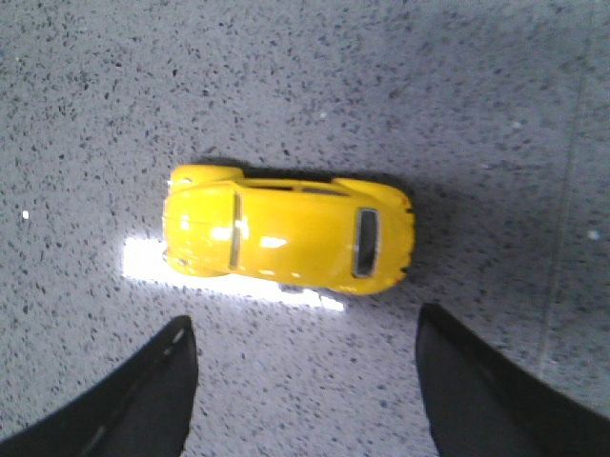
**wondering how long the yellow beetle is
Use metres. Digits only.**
0.102

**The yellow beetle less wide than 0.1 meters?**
Yes.

